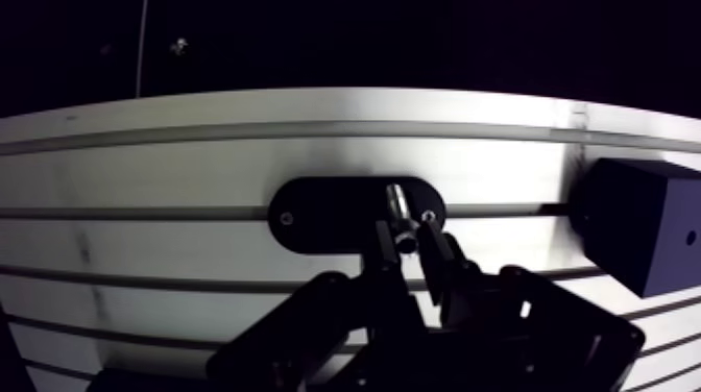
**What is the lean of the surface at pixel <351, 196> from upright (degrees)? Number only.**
75

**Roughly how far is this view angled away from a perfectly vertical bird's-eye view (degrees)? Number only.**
13

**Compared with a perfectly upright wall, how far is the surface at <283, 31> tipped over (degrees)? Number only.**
90

